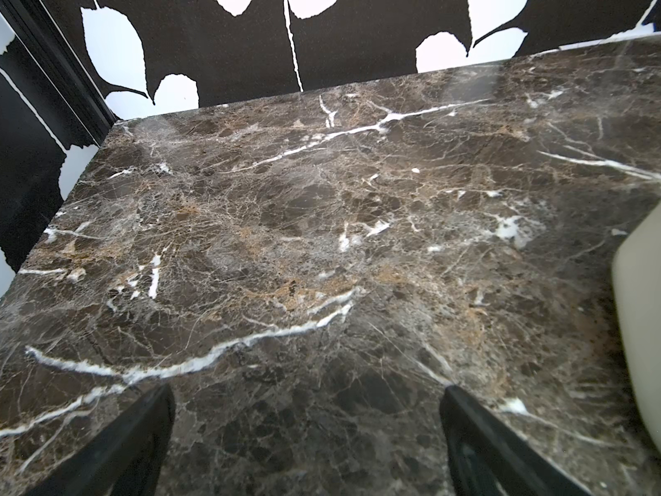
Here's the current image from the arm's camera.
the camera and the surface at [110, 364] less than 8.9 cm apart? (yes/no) no
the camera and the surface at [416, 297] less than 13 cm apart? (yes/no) no
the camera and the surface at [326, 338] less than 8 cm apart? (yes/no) no
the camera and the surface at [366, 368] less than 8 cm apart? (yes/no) no
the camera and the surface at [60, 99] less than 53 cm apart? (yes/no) yes
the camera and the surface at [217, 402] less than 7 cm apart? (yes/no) no
